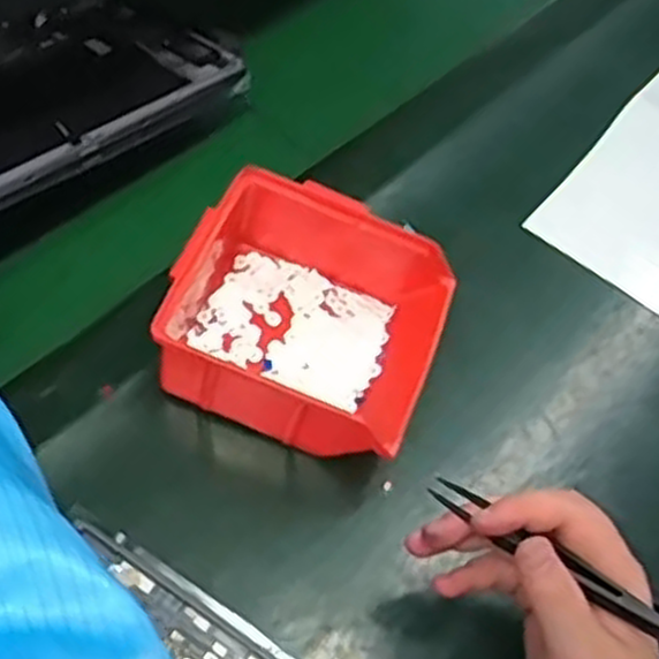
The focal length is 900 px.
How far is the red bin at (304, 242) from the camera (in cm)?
48.5
